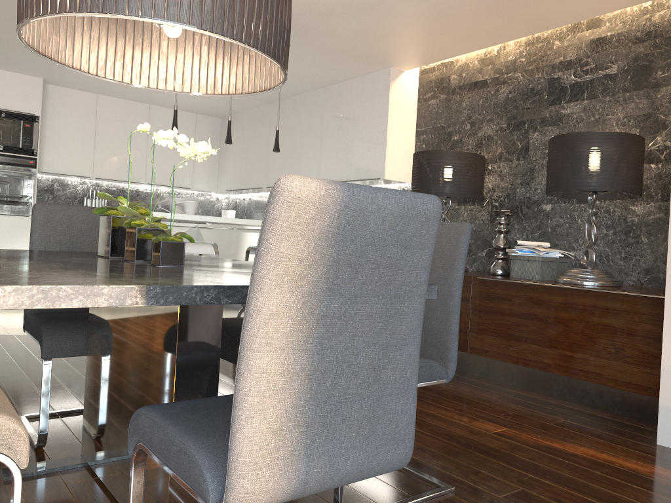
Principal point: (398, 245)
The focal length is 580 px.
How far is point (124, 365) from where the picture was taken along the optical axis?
1809mm

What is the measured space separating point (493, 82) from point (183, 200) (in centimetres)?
269

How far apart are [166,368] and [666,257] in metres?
3.18

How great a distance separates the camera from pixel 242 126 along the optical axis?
7.54 metres

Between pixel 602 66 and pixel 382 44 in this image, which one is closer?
pixel 602 66

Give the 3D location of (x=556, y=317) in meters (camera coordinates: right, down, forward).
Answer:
(0.95, 0.43, 3.46)

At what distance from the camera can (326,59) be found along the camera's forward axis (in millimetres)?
5174

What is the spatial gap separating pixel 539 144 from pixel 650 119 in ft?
2.84

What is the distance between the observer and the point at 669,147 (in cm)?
370

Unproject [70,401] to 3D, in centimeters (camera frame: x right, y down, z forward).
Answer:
(-162, 77, 285)

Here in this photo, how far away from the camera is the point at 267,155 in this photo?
6992 millimetres

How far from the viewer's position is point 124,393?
1.79 m

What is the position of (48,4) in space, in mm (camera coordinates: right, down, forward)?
(-917, -634, 1511)

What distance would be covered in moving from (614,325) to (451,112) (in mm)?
2674

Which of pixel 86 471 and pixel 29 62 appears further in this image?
pixel 29 62

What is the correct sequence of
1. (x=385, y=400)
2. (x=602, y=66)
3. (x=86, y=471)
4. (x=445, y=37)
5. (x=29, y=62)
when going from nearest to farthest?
(x=385, y=400), (x=86, y=471), (x=602, y=66), (x=445, y=37), (x=29, y=62)

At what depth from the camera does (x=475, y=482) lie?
2145 millimetres

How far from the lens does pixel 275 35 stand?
178 centimetres

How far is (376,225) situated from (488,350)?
2984 mm

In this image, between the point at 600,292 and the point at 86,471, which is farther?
the point at 600,292

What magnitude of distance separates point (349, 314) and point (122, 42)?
1251 millimetres

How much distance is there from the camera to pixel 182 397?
1501 mm

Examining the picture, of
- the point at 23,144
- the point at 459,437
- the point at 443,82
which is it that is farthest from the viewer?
the point at 23,144
